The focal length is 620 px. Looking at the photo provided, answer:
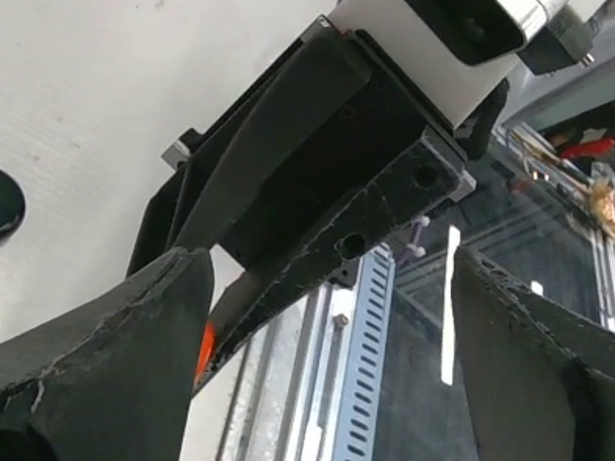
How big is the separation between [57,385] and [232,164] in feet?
0.405

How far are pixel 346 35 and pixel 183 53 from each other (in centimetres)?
35.9

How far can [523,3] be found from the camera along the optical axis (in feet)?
0.523

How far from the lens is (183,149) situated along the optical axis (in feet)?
0.790

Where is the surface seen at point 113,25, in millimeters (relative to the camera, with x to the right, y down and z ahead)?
(-155, -164, 481)

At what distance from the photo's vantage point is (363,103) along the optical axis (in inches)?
7.85

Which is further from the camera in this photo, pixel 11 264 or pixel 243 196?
pixel 11 264

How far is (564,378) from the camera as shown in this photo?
75 millimetres

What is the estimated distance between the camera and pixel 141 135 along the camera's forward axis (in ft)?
1.511

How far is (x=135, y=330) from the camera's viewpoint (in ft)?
0.328

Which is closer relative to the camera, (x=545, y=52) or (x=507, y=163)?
(x=545, y=52)

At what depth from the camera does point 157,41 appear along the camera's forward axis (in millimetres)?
505

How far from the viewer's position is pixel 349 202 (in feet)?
0.644

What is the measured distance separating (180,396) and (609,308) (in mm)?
832

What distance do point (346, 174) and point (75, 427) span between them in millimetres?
149

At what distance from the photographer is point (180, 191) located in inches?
8.66

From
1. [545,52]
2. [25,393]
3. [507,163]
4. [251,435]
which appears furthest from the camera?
[507,163]

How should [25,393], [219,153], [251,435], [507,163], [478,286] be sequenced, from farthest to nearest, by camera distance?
[507,163] > [251,435] > [219,153] > [478,286] > [25,393]

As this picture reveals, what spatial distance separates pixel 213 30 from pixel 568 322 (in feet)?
1.686

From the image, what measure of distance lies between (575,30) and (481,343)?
103 millimetres

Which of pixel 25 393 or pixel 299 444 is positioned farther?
pixel 299 444

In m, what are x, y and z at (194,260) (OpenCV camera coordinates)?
(-0.025, 0.006, 0.139)

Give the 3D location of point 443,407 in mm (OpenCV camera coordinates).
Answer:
(123, 158, 560)
